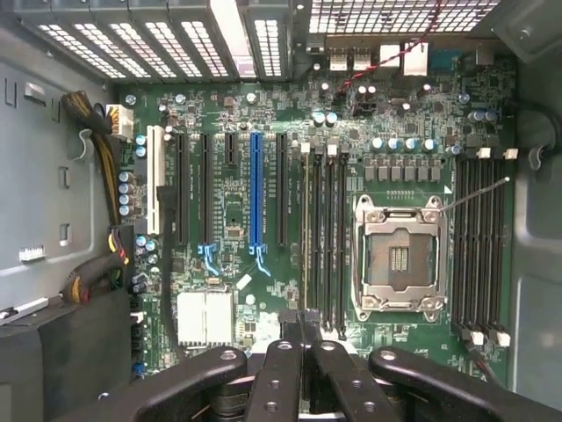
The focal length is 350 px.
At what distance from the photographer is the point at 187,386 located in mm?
86

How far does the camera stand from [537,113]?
25.3 cm

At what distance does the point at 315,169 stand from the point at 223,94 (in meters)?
0.097

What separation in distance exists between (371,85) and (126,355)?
11.19 inches

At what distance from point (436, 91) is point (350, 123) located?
2.89 inches

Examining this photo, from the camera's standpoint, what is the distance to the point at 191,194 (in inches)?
11.26

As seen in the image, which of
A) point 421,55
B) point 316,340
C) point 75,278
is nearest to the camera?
point 316,340

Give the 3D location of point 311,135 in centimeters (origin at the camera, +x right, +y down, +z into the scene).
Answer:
(2.5, -6.4, 28.1)

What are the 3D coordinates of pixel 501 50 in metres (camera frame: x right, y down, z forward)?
(0.171, -0.127, 0.263)

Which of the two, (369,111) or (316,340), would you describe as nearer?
(316,340)

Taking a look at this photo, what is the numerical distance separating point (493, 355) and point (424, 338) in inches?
2.31

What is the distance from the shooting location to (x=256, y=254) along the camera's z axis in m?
0.273

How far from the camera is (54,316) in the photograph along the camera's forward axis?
0.193 meters

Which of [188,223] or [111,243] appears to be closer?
[111,243]

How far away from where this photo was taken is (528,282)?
0.862ft

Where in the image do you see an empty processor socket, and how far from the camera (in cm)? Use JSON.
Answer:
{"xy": [396, 256], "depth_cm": 28.0}

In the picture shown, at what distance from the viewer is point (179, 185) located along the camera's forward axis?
0.912ft

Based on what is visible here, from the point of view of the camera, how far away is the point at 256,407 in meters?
0.073
